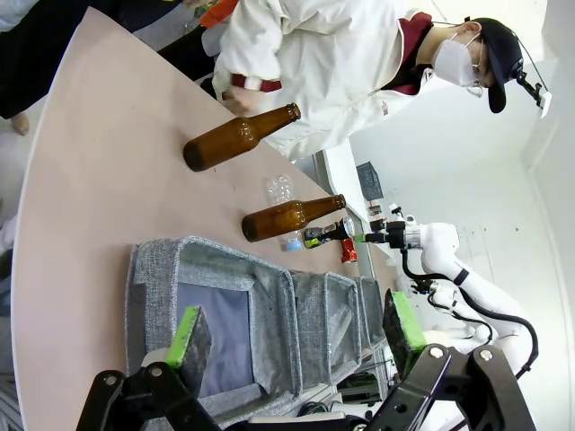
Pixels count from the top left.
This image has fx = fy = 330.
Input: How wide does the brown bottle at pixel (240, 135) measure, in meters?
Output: 0.052 m.
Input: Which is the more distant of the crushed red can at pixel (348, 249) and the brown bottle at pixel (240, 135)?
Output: The crushed red can.
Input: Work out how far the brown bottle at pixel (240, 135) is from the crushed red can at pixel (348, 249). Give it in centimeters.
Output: 76.9 cm.
